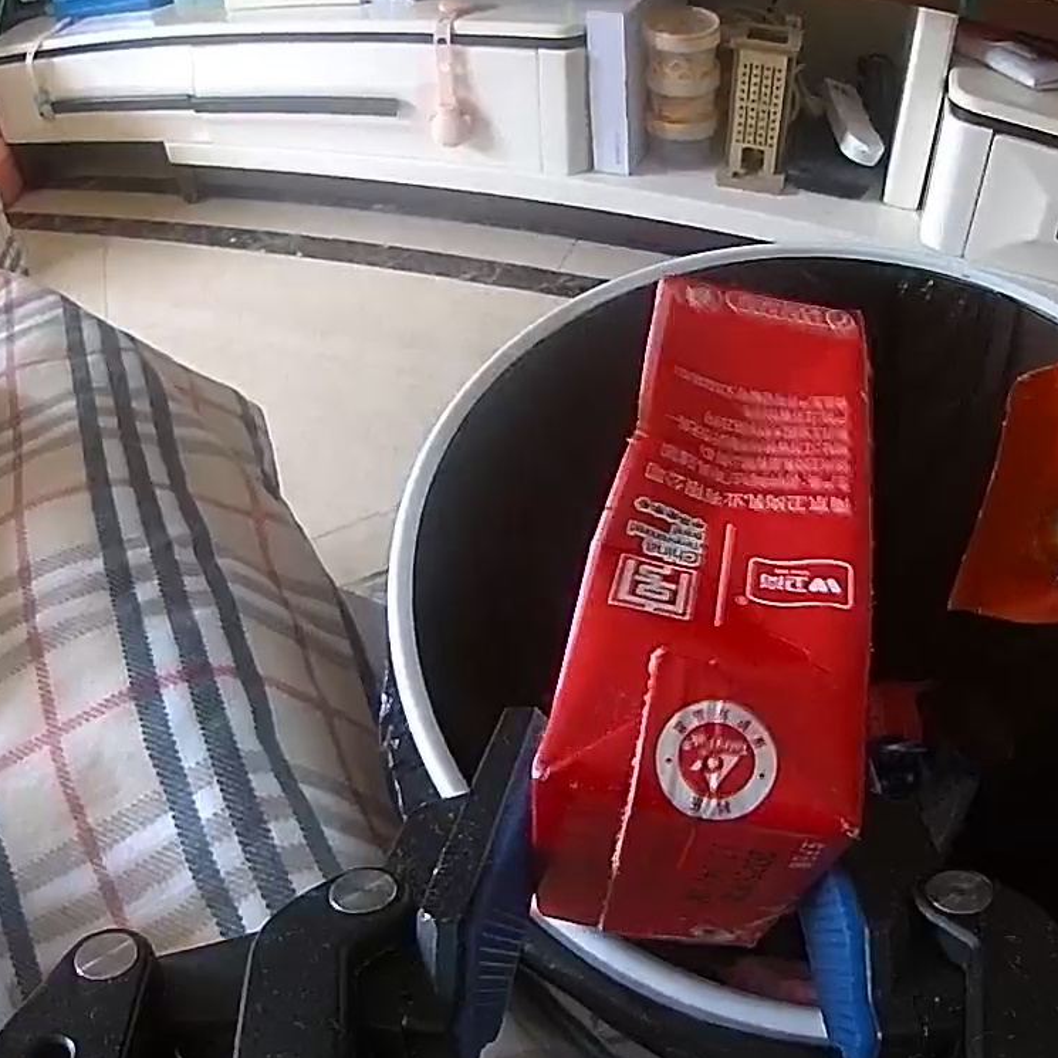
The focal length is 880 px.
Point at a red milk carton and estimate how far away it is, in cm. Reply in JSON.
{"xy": [700, 751], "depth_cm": 8.2}
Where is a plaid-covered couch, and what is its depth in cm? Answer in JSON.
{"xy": [110, 636], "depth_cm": 17.4}
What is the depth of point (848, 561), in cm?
9.8
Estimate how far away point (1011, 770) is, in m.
0.24
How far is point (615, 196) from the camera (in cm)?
103.5
